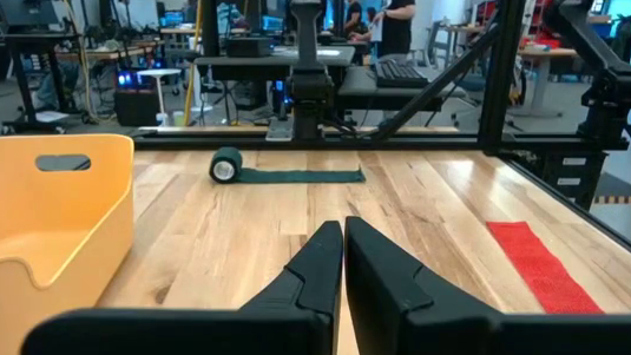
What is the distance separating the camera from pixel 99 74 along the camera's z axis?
4414 mm

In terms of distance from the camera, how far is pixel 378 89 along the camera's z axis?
110.8 centimetres

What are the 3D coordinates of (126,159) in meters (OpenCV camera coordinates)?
(-0.207, -0.020, 0.415)

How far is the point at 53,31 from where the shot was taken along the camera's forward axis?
3.74 metres

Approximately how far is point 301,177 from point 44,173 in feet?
1.15

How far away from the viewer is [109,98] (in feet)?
14.62

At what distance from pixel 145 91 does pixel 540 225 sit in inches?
154.62

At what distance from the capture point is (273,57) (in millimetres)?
1151

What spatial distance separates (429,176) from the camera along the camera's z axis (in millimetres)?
642

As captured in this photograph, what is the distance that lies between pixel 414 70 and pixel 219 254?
1056mm

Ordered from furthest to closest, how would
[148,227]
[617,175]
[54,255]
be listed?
[617,175]
[148,227]
[54,255]

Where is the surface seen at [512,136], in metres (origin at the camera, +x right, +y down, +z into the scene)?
(0.402, -0.084, 0.782)

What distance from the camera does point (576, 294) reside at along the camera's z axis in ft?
1.21

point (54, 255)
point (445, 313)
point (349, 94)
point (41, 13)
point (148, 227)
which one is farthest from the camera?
point (41, 13)

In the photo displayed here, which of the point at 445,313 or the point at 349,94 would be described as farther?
the point at 349,94

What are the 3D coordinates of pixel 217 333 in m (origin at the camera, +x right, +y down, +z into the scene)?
(-0.009, 0.014, 0.034)

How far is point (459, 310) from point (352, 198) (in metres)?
0.51

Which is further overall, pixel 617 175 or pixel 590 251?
pixel 617 175

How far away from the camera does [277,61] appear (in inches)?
42.39

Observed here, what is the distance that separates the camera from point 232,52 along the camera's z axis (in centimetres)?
114.4

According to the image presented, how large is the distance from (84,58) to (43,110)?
76.5 cm

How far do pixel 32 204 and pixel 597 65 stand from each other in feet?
3.22

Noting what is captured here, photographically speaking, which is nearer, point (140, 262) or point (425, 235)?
point (140, 262)
